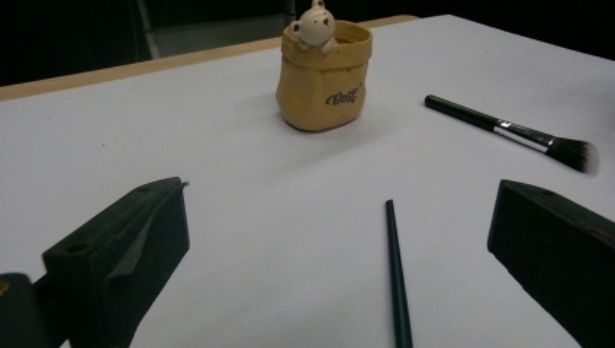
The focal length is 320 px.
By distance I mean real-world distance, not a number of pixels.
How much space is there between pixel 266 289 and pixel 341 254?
4.9 centimetres

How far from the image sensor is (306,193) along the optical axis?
9.00 inches

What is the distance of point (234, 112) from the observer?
0.314 meters

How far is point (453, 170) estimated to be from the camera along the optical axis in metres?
0.253

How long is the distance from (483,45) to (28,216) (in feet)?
1.920

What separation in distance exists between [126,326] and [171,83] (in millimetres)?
348

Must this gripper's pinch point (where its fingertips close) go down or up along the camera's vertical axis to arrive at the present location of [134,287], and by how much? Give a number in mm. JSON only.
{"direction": "down", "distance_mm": 16}

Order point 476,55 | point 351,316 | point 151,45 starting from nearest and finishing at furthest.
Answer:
1. point 351,316
2. point 476,55
3. point 151,45

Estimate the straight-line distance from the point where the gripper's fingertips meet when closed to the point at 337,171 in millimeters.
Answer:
135

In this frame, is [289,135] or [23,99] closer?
[289,135]

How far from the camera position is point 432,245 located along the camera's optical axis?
0.196 meters

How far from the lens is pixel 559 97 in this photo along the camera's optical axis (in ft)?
1.169

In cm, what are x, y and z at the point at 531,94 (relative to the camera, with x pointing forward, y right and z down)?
(36.1, 25.8, -9.2)

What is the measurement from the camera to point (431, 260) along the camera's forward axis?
0.617 feet

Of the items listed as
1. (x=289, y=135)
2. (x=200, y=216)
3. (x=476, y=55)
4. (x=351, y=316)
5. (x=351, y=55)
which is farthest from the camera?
(x=476, y=55)

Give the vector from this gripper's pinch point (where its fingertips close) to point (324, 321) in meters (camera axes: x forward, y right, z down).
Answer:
(0.045, -0.001, 0.066)

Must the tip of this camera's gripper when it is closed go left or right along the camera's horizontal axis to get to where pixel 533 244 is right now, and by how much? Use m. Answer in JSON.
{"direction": "right", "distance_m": 0.045}

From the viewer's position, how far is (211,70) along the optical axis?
391 mm

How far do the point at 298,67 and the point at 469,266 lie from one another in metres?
0.190

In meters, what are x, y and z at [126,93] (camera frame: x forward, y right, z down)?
(0.339, -0.196, -0.088)

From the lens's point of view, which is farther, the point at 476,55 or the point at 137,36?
the point at 137,36

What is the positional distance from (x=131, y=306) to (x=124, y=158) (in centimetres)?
22.1

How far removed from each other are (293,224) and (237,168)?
2.84 inches

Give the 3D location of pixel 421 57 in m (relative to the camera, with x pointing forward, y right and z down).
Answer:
(0.444, 0.160, -0.166)

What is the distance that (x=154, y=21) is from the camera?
1.481 m

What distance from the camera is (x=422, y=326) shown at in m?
0.158

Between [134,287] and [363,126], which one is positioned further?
[363,126]
